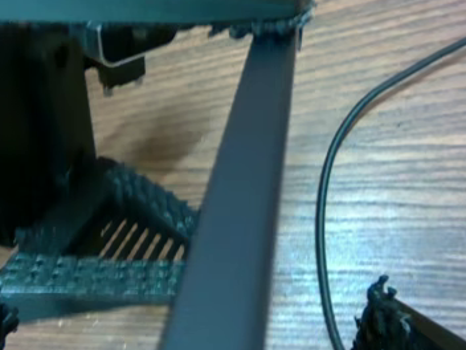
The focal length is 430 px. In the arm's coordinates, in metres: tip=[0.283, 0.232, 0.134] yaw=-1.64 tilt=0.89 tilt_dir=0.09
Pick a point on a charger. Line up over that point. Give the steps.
Charger: pixel (325, 184)
Going straight down, the gripper lands at: (238, 340)
Gap right in the picture ≈ 0.053 m
Gap up in the picture ≈ 0.082 m
Picture right, in the arm's axes = (cos(yaw), sin(yaw)) = (cos(-1.64), sin(-1.64)) = (-0.069, -0.998)
Picture up, in the arm's axes = (-sin(yaw), cos(yaw)) = (0.998, -0.069)
Move = gap right × picture right + gap up × picture up = 0.053 × (-0.069, -0.998) + 0.082 × (0.998, -0.069) = (0.078, -0.059) m
Goal = tip + move = (0.283, 0.232) + (0.078, -0.059) = (0.361, 0.173) m
Distance to move = √(0.078² + (-0.059)²) = 0.098 m
Lined up to begin with (within 0.02 m)? 0.098 ≥ 0.02, so no
